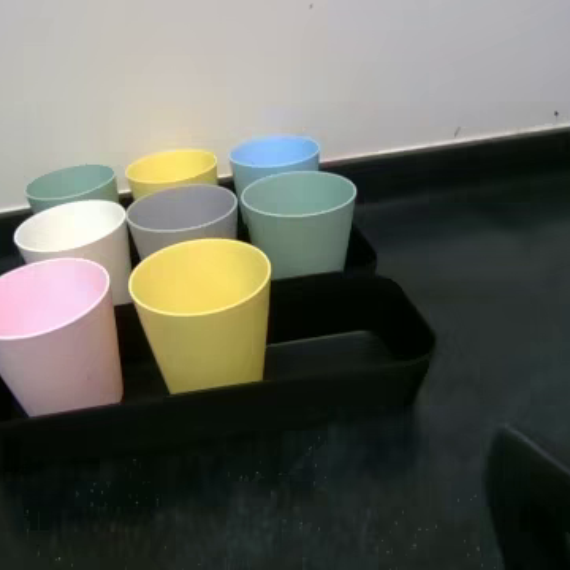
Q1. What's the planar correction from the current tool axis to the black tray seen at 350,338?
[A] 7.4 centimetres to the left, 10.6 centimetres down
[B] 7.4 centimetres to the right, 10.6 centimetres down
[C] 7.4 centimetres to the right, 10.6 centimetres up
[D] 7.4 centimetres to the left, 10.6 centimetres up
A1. [B]

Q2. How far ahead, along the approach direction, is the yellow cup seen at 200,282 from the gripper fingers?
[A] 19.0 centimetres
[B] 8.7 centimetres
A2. [A]

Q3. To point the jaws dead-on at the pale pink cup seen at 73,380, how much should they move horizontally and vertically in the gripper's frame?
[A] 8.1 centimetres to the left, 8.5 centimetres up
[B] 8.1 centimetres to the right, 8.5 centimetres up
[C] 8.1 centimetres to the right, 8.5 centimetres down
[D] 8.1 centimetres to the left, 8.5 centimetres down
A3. [D]

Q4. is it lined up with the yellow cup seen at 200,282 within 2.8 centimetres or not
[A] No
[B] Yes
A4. [A]

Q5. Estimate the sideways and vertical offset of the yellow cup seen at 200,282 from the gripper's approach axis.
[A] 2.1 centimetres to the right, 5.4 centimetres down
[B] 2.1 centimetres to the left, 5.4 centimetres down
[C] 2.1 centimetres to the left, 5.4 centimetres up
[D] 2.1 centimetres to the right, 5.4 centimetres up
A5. [B]

